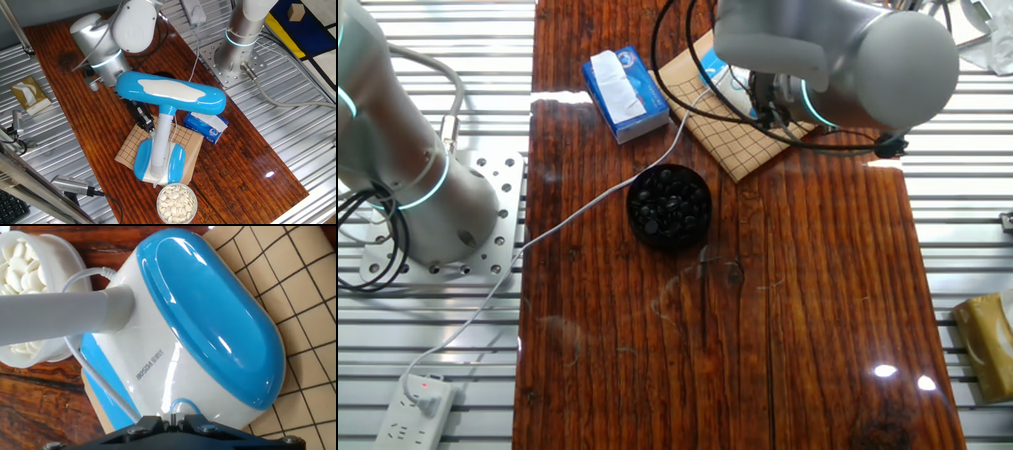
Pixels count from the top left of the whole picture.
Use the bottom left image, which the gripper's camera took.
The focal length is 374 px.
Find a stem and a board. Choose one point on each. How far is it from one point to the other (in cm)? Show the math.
Stem: at (17, 320), depth ≈ 22.2 cm
Board: at (325, 320), depth ≈ 21.8 cm
Gap in the image plane ≈ 18.0 cm
Depth gap = 22.2 - 21.8 = 0.4 cm
Distance = √(gap in the image plane² + depth gap²) = √(18.0² + 0.4²) = 18.0 cm
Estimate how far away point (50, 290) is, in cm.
32.3
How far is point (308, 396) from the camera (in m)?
0.242
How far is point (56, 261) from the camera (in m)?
0.337
